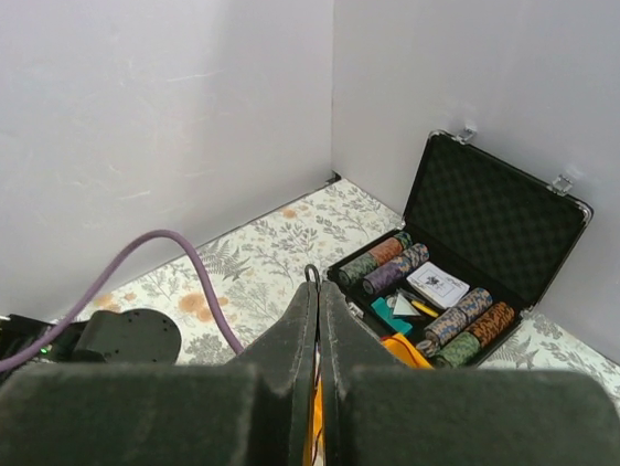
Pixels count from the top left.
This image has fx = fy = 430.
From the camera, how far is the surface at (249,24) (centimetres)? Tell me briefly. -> Depth: 76.6 centimetres.
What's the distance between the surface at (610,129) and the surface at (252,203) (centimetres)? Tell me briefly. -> Just about 70.1 centimetres.
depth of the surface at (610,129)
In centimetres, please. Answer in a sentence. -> The depth is 57.2 centimetres.
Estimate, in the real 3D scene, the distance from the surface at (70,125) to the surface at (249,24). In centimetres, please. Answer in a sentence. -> It comes to 34.4 centimetres.
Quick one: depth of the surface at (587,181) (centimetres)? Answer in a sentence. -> The depth is 62.4 centimetres.
